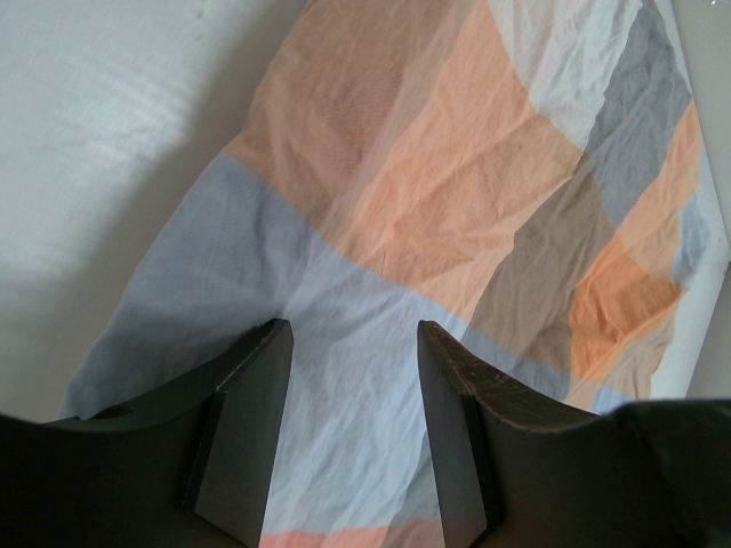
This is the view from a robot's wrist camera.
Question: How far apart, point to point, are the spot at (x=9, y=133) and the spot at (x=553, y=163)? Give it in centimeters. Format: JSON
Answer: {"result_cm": 20.9}

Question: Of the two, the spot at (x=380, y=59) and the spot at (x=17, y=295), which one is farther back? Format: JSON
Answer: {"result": "spot at (x=380, y=59)"}

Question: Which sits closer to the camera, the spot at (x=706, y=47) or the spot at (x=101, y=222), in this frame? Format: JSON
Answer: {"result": "spot at (x=101, y=222)"}

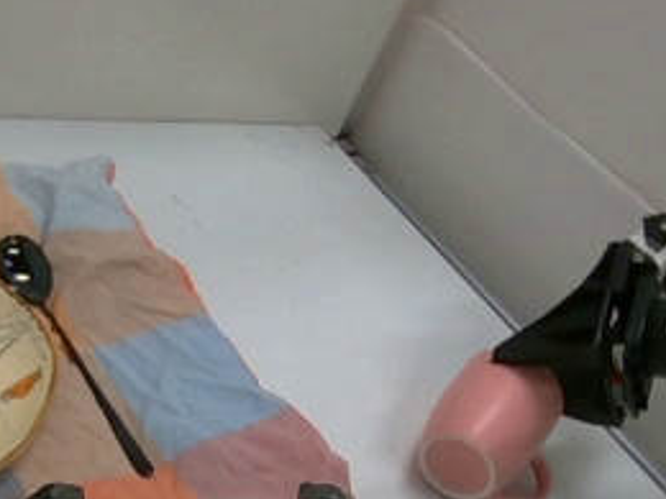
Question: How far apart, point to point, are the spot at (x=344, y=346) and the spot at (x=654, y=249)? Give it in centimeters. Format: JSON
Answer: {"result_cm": 24.1}

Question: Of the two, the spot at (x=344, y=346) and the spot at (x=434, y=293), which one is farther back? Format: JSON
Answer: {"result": "spot at (x=434, y=293)"}

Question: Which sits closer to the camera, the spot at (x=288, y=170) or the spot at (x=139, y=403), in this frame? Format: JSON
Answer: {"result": "spot at (x=139, y=403)"}

